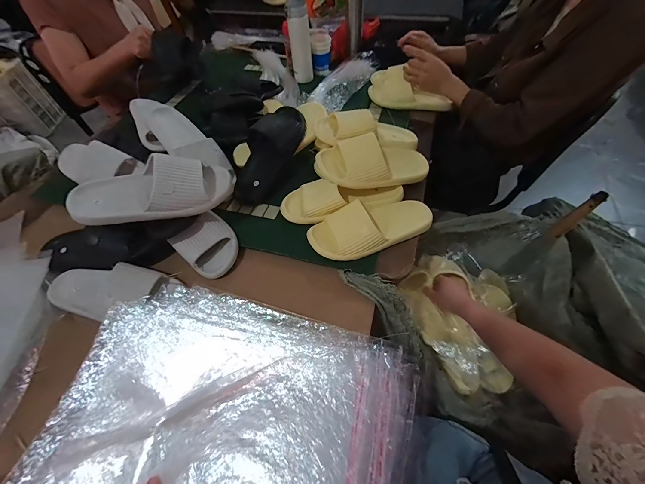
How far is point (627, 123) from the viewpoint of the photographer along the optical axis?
1667 millimetres

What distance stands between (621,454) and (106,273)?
71.3 cm

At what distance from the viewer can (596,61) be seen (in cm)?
64.7

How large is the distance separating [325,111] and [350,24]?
501 millimetres

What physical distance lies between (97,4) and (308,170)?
0.868 metres

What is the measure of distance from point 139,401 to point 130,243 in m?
0.283

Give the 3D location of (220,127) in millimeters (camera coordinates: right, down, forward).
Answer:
(-258, -290, 716)

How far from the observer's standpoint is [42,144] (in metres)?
1.905

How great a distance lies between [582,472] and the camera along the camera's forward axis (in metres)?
0.283

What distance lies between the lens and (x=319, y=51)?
0.959 metres

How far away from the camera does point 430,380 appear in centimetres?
56.4

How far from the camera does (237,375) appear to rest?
0.429 metres

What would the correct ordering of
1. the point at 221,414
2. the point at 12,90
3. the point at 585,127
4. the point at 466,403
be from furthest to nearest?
1. the point at 12,90
2. the point at 585,127
3. the point at 466,403
4. the point at 221,414

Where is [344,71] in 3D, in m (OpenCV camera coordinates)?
(0.073, -0.555, 0.927)

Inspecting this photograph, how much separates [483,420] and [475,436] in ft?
0.333

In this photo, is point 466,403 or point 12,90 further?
point 12,90

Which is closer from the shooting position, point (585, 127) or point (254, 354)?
point (254, 354)

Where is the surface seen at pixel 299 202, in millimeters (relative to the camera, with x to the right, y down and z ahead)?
(-49, -86, 611)

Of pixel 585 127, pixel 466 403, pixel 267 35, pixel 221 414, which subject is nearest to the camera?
pixel 221 414

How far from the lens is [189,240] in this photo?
0.553 metres

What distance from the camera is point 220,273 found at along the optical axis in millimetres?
543

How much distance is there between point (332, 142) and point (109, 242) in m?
0.488

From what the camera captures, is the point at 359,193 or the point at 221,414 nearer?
the point at 221,414
